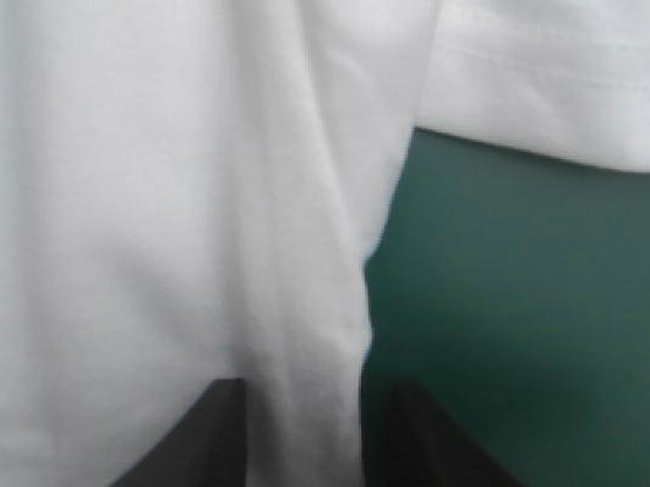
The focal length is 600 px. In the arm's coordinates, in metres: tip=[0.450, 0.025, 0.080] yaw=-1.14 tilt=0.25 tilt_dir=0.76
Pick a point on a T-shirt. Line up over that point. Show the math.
T-shirt: at (158, 178)
Going straight down, the gripper lands at: (317, 424)
Gap right in the image: about -0.033 m
Gap up in the image: about 0.048 m
Image right, in the arm's axes = (cos(yaw), sin(yaw)) = (cos(-1.14), sin(-1.14)) = (0.418, -0.909)
Image up, in the arm's axes = (-sin(yaw), cos(yaw)) = (0.909, 0.418)
Move = gap right * image right + gap up * image up = -0.033 * (0.418, -0.909) + 0.048 * (0.909, 0.418) = (0.030, 0.050) m
New position = tip + move = (0.450, 0.025) + (0.030, 0.050) = (0.480, 0.075) m
Length of the move = sqrt(0.030^2 + 0.050^2) = 0.058 m
Lined up before the move (within 0.02 m)? 0.058 >= 0.02, so no
